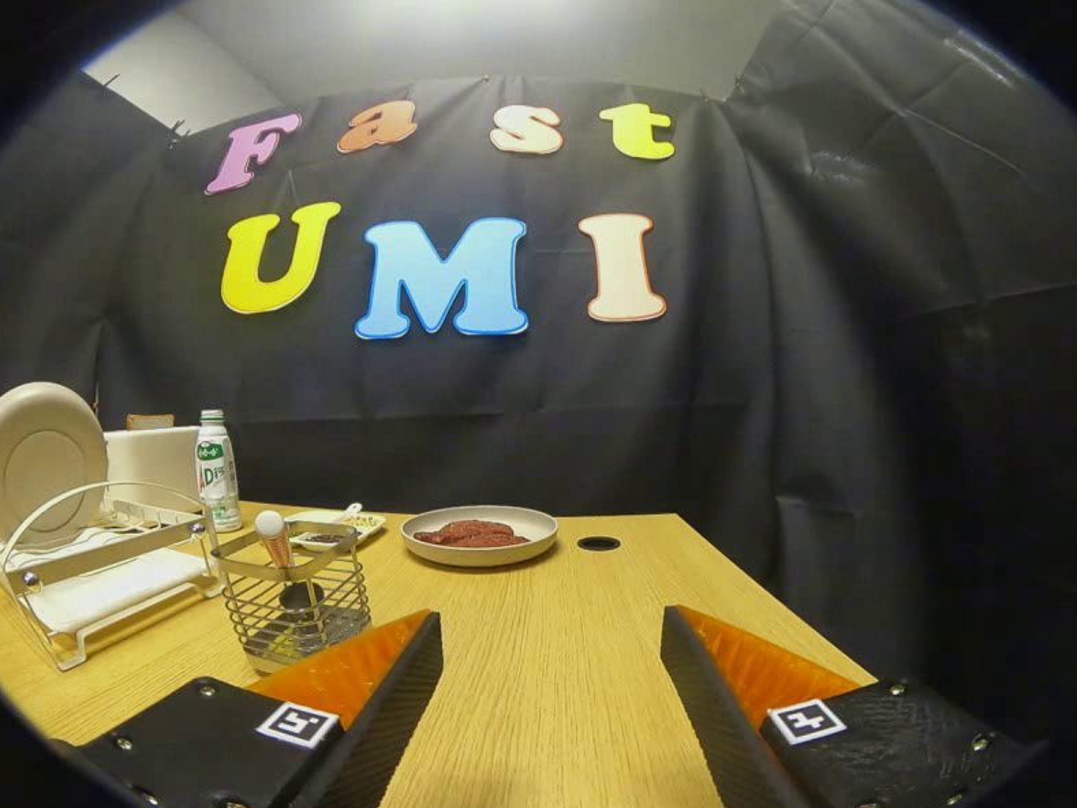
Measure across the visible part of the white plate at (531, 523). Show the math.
True size ≈ 19.6 cm
Edges: (404, 536), (556, 536)
Size in pixels = 556 − 404 = 152 px
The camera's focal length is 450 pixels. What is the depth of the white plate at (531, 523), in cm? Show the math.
Depth = focal length × true size ÷ size in pixels = 450 × 19.6 ÷ 152 = 58.0 cm
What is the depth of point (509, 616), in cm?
33.7
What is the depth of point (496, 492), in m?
0.871
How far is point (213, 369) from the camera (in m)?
0.777
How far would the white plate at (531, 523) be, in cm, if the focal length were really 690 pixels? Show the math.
Depth = focal length × true size ÷ size in pixels = 690 × 19.6 ÷ 152 = 89.0 cm
